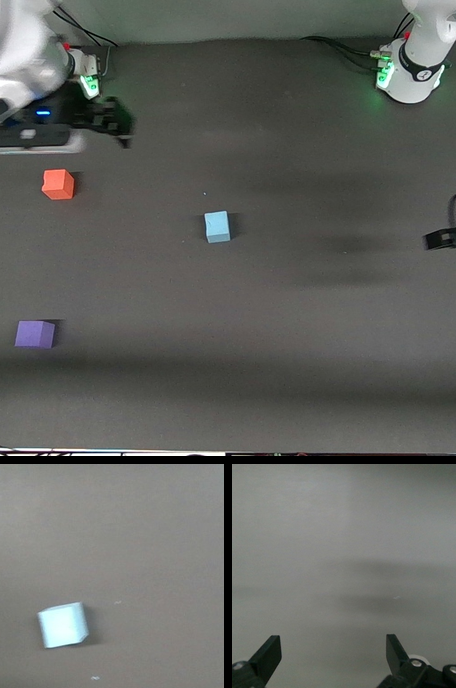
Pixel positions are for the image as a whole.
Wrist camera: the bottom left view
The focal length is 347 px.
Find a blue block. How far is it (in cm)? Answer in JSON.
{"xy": [63, 625], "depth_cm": 58.2}
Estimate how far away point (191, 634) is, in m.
0.62
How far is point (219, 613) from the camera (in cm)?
60.7
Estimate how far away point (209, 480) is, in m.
0.57
